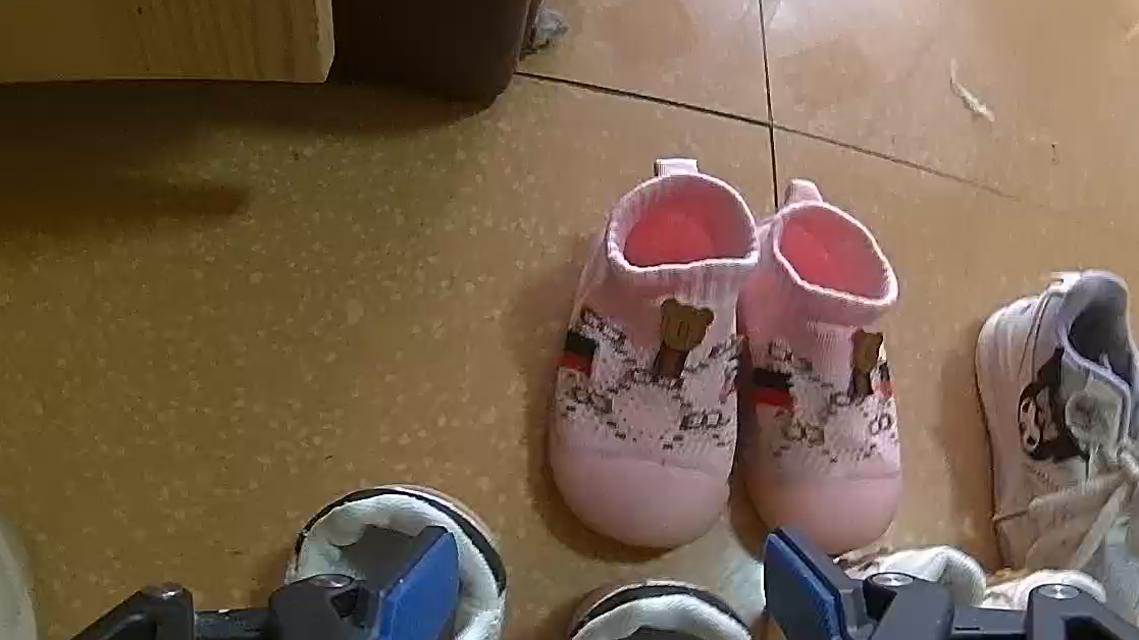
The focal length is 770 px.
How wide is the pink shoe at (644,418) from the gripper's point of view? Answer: 6.0 cm wide.
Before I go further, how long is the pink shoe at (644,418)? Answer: 13.6 cm, roughly.
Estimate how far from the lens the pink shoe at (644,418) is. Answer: I'd say 24.9 cm.
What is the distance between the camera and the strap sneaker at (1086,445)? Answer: I'd say 26.9 cm.
